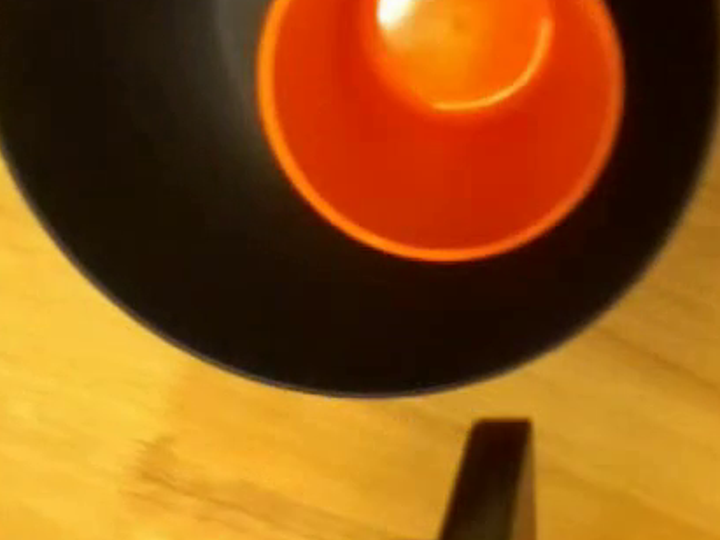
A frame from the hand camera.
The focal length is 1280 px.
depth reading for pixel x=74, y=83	361 millimetres
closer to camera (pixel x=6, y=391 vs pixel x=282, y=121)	pixel x=282, y=121
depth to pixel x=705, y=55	316 millimetres
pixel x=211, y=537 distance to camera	443 millimetres
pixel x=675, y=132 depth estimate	330 millimetres
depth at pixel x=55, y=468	442 millimetres
